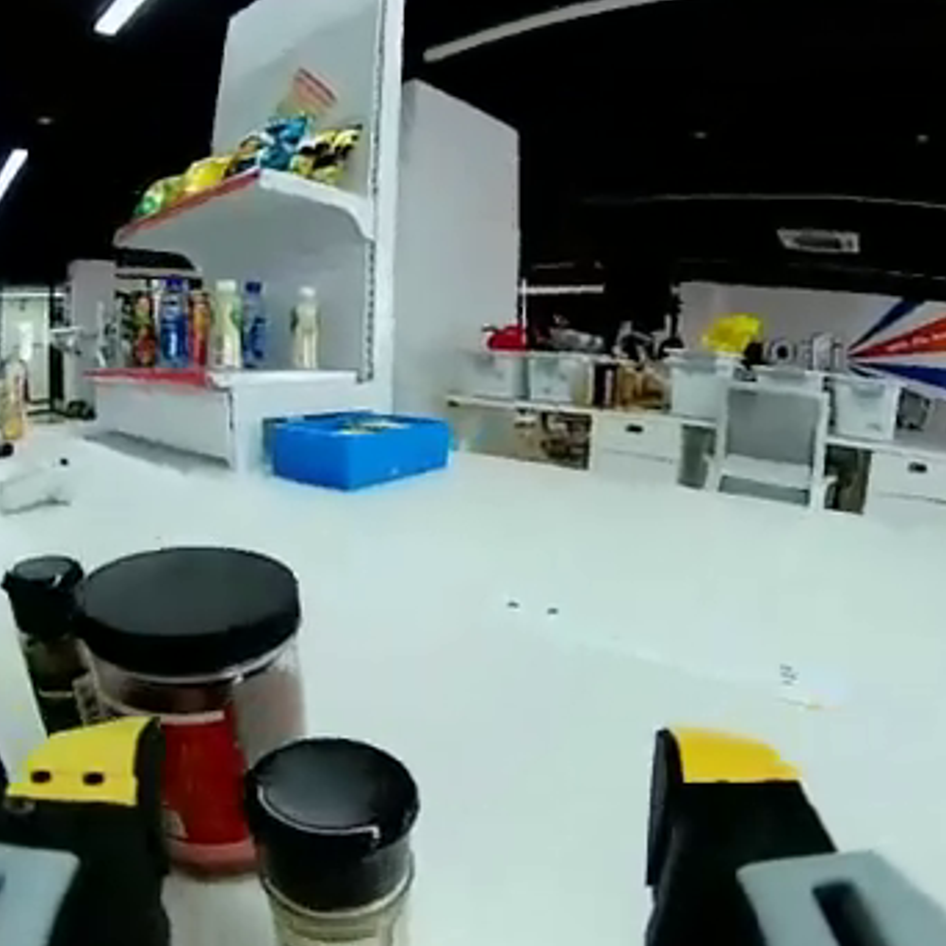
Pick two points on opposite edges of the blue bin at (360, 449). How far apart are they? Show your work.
Real size ≈ 31.0 cm
Edge pixels: (272, 450), (449, 450)
Size in pixels = 449 - 272 = 177 px
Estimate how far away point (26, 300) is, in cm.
543.3
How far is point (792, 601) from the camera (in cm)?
44.4
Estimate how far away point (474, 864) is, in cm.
19.9
